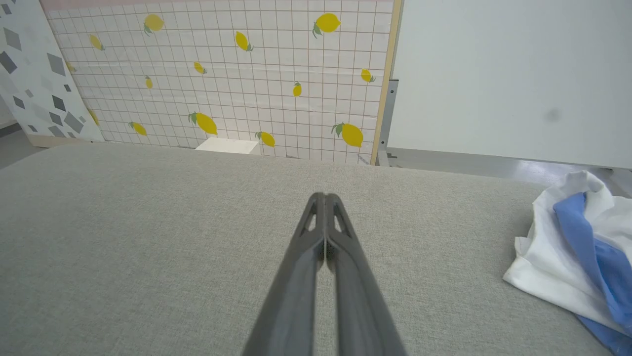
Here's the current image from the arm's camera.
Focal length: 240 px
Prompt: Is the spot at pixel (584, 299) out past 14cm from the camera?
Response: Yep.

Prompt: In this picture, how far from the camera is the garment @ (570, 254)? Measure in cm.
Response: Estimated at 23.3cm.

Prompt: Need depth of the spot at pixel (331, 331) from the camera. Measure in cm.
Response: 19.9cm.

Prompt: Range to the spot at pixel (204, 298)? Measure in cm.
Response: I'd estimate 21.7cm.

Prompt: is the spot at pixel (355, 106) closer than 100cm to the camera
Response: Yep.

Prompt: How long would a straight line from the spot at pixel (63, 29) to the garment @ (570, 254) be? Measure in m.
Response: It's about 1.509m.

